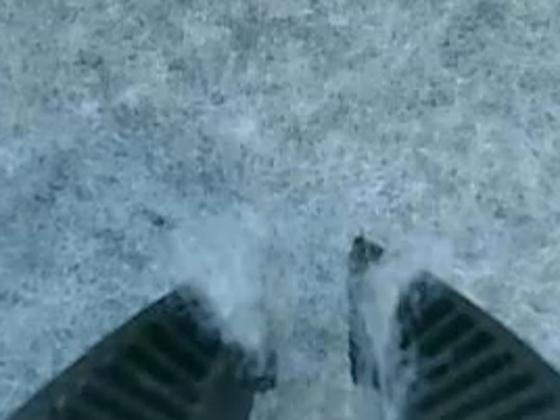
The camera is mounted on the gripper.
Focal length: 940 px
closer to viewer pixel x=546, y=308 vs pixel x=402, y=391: Pixel x=402, y=391.
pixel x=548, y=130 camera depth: 13.0 cm.
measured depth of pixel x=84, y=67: 13.7 cm.
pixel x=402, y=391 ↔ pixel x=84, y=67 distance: 6.9 cm.
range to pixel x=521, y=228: 13.1 cm.
